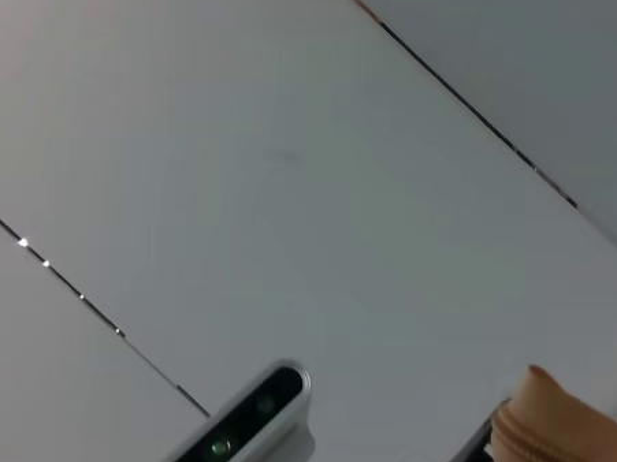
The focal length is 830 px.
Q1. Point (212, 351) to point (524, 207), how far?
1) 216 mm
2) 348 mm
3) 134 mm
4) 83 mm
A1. 2)

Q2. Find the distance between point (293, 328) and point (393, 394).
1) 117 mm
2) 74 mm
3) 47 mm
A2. 1)

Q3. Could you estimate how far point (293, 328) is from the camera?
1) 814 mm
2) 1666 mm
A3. 1)

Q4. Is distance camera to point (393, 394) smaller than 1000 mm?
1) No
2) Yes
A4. 2)

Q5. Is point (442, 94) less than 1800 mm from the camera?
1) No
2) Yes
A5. 2)

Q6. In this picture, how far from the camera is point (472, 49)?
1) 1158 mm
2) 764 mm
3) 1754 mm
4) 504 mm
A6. 2)

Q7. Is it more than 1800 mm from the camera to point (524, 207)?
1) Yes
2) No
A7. 2)

